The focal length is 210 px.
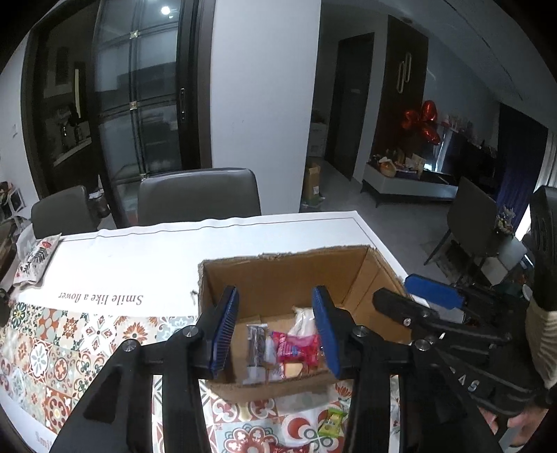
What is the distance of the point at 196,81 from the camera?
2.897 feet

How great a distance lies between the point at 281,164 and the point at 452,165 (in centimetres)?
307.3

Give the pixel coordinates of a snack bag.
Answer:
(37, 252)

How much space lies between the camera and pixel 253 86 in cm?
96.3

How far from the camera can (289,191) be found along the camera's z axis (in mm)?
1446

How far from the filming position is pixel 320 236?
1.782ft

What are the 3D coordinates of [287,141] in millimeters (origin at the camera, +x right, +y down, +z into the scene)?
(69, -585, 1218)

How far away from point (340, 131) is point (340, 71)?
1.004m

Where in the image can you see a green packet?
[331,423]

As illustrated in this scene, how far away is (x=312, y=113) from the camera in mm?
3046

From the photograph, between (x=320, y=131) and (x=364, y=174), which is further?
(x=320, y=131)

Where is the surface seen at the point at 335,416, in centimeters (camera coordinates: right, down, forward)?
(8.1, 24.6, 20.9)

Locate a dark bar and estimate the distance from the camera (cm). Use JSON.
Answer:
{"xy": [256, 343], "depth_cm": 28.3}

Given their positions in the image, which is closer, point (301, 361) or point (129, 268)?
point (301, 361)

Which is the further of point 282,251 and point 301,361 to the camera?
point 282,251

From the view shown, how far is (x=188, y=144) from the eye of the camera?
116.2 centimetres

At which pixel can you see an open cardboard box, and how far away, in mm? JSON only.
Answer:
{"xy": [279, 255], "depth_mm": 259}

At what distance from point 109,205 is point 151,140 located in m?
0.605

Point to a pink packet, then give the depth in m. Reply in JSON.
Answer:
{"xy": [296, 348], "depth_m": 0.281}

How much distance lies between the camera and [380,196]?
7.119ft

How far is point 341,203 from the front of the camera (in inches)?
86.62

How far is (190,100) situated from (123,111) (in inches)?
18.06
